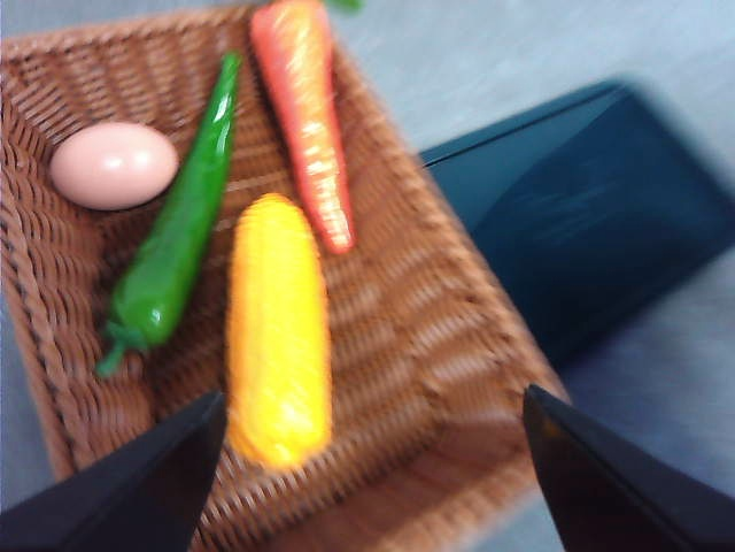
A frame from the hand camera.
the corn at [276, 332] horizontal side vs hand:
Left
EE-frame delta to the carrot at [304, 115]:
Left 1.6 inches; up 2.1 inches; forward 7.8 inches
fingertips to the green pepper at [178, 248] along approach axis:
5.5 inches
gripper-frame in-plane TCP move to the small egg at [111, 163]:
Left 5.2 inches; up 1.3 inches
